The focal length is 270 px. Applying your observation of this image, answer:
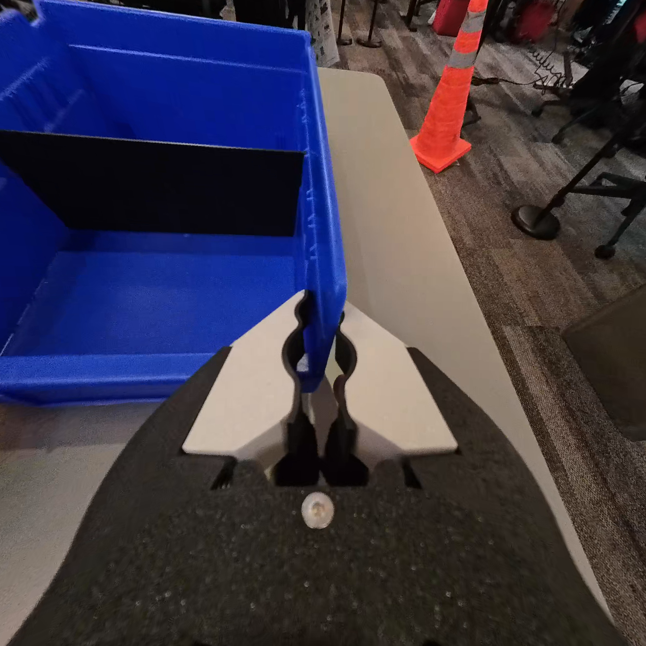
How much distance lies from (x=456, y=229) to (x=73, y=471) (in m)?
1.518

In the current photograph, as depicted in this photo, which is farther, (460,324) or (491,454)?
(460,324)

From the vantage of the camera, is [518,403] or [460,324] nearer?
[518,403]

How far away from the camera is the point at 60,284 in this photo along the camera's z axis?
19.7cm

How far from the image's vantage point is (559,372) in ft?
3.246

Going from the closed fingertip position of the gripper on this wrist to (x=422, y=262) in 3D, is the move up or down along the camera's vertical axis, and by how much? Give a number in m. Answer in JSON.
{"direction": "up", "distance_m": 0.041}

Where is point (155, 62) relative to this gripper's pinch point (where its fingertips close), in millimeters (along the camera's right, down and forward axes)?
(-142, -207, 79)

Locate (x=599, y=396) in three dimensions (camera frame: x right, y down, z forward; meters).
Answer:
(0.975, 0.259, 0.956)

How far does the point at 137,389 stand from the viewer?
5.10 inches

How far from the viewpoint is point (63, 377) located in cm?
11.9

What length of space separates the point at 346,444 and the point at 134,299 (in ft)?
0.644

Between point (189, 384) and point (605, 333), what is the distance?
1.325 metres

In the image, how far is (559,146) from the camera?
1895 mm

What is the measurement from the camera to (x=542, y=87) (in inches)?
93.44

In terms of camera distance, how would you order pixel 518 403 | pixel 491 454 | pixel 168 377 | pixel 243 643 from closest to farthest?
pixel 243 643, pixel 491 454, pixel 168 377, pixel 518 403

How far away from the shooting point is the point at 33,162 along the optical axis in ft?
0.567

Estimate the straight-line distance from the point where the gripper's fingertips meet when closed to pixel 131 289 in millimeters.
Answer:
150

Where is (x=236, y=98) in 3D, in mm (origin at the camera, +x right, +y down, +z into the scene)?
(-82, -213, 257)

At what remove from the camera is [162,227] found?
0.226 meters

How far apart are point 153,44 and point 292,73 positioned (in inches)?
4.51

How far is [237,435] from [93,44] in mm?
340

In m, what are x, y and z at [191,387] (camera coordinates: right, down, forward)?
(-0.039, 0.019, 0.080)

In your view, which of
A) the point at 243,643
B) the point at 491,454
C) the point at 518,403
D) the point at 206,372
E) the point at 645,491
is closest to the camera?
the point at 243,643

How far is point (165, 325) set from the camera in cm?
19.1

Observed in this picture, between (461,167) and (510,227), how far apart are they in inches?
20.91

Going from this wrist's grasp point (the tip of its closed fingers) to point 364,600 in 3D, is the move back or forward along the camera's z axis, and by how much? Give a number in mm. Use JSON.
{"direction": "back", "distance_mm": 113}

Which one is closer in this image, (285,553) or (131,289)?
(285,553)
